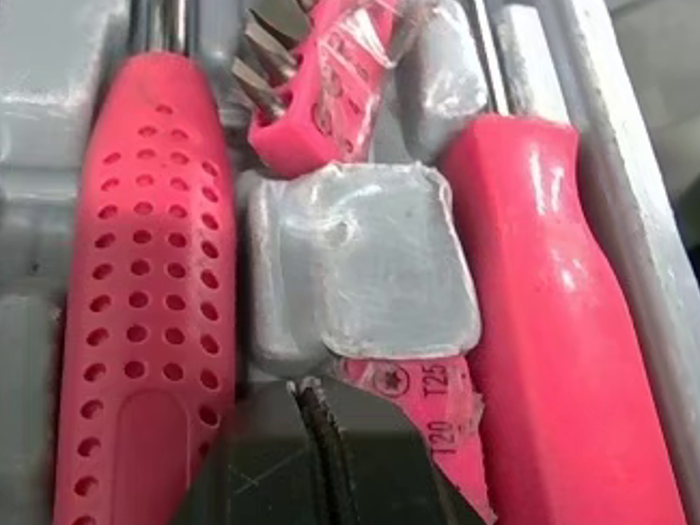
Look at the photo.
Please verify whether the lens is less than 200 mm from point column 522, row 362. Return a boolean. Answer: True
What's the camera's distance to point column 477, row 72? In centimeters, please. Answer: 15 cm.
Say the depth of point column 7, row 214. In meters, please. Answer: 0.11 m.
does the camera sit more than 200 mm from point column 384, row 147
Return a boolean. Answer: False
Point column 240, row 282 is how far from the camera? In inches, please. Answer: 5 in.
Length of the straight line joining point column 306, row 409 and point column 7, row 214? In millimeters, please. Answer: 51 mm.
